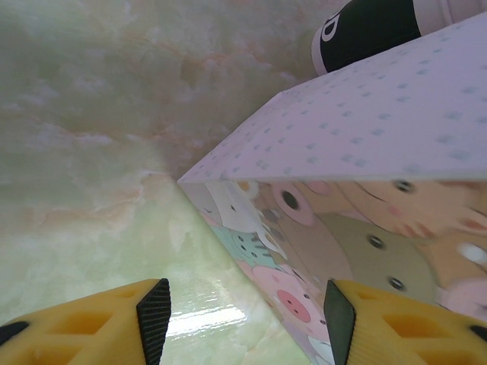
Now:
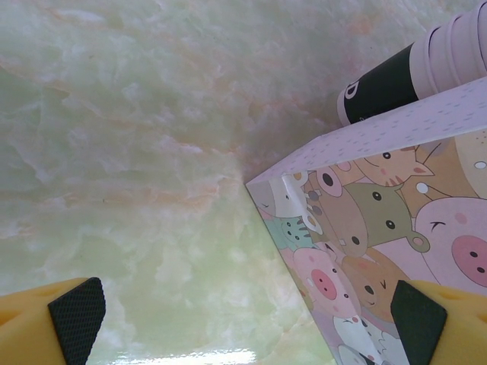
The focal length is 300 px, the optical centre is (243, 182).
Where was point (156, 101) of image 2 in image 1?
[22, 71]
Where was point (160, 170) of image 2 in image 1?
[44, 178]
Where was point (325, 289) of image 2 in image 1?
[295, 311]
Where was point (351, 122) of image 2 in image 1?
[328, 71]
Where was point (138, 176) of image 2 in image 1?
[7, 192]
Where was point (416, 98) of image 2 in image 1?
[420, 38]
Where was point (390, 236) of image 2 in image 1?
hidden
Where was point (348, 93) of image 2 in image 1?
[326, 32]
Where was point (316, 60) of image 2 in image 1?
out of view
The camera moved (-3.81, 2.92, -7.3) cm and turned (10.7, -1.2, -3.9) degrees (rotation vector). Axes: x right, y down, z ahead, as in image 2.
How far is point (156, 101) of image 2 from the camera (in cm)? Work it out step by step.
Match in image 1: (22, 71)
Lens distortion: small
Without the rotation = (22, 71) rotated by (-10.7, 1.2, 3.9) degrees = (48, 119)
Shift in x = 48 − 156 = -108 px
Pixels from centre = 48 − 243 = -195 px
Depth = (focal length × move right − pixels from centre × move ahead) / shift = (300 × (-3.81) − (-195) × (-7.3)) / (-108) = (-1143 − 1423.5) / (-108) = -2566.5 / (-108) = 23.8 cm
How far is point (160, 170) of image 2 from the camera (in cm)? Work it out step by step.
Match in image 1: (44, 178)
Lens distortion: small
Without the rotation = (44, 178) rotated by (-10.7, 1.2, 3.9) degrees = (50, 221)
Shift in x = 50 − 160 = -110 px
Pixels from centre = 50 − 243 = -193 px
Depth = (focal length × move right − pixels from centre × move ahead) / shift = (300 × (-3.81) − (-193) × (-7.3)) / (-110) = (-1143 − 1408.9) / (-110) = -2551.9 / (-110) = 23.2 cm
